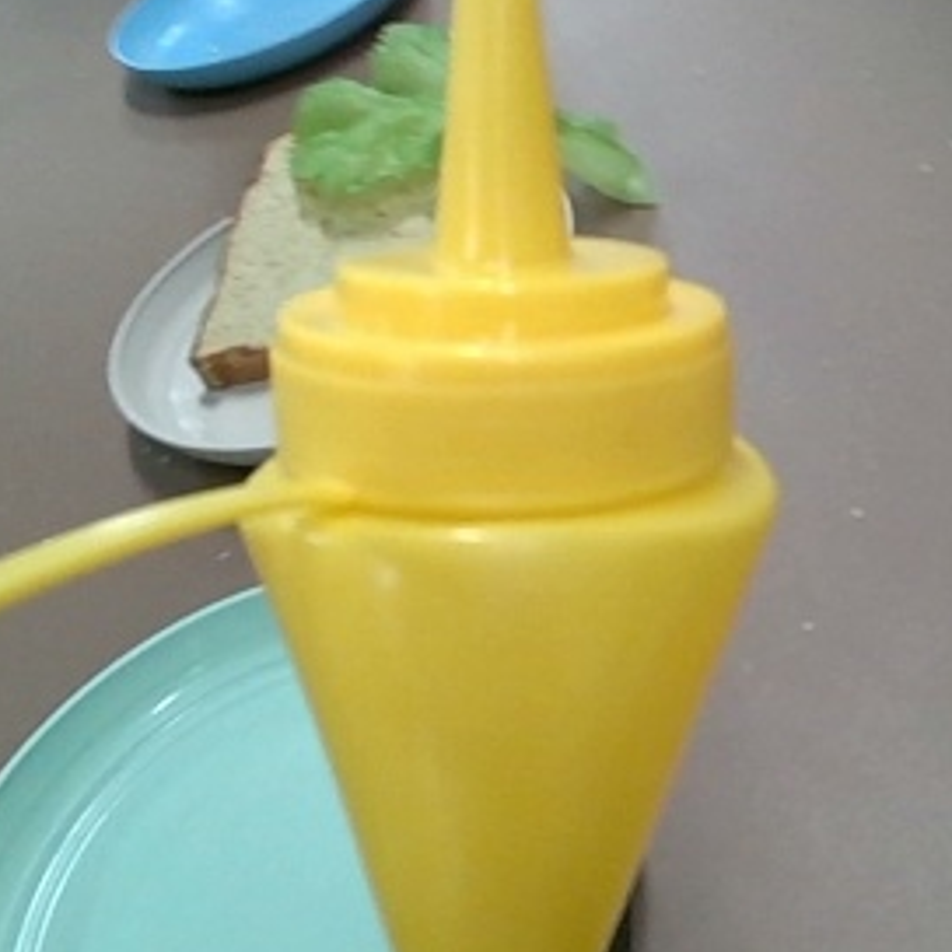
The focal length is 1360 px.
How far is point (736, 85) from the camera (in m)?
0.650
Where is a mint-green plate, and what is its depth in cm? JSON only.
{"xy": [148, 890], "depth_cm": 37.7}
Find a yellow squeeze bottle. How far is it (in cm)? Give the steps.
Location: (512, 505)
Edge pixels: (296, 655), (768, 523)
Size in the image = √((768 − 296)² + (655 − 523)²) = 490 px
Physical size ≈ 4.2 cm
Depth = focal length × physical size / size in the image = 1360 × 4.2 / 490 = 11.7 cm
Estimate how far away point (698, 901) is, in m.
0.340
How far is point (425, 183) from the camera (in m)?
0.570
